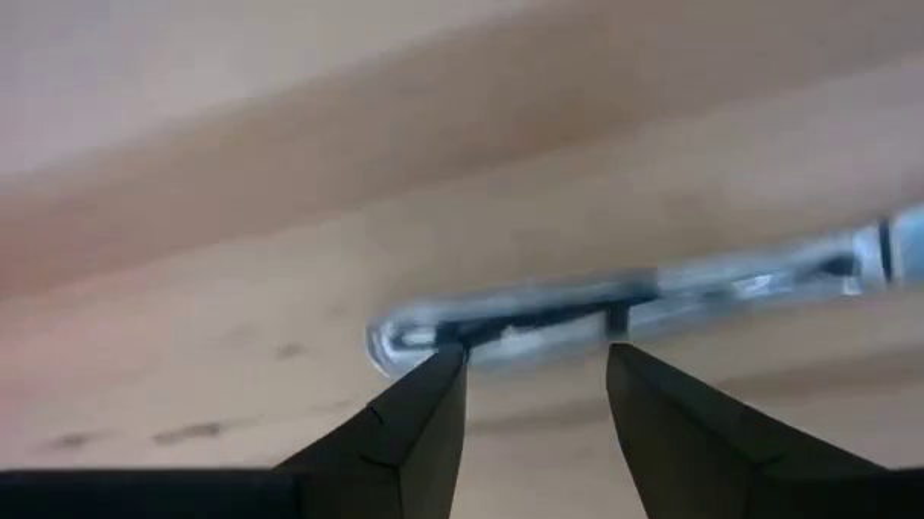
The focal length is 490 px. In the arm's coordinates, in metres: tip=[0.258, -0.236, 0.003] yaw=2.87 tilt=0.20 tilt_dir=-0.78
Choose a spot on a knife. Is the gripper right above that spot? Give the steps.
Knife: pixel (640, 305)
Spot straight below the gripper: (540, 351)
Gap right in the picture: about 0.022 m
Gap up in the picture: about 0.012 m
Picture right, in the arm's axes = (cos(yaw), sin(yaw)) = (cos(2.87), sin(2.87)) = (-0.963, 0.268)
Picture up, in the arm's axes = (-sin(yaw), cos(yaw)) = (-0.268, -0.963)
Move = gap right * picture right + gap up * picture up = 0.022 * (-0.963, 0.268) + 0.012 * (-0.268, -0.963) = (-0.024, -0.006) m
Target = tip + move = (0.258, -0.236) + (-0.024, -0.006) = (0.234, -0.242) m
Length of the move = sqrt((-0.024)^2 + (-0.006)^2) = 0.025 m
Lined up (within 0.02 m)? 0.025 >= 0.02, so no
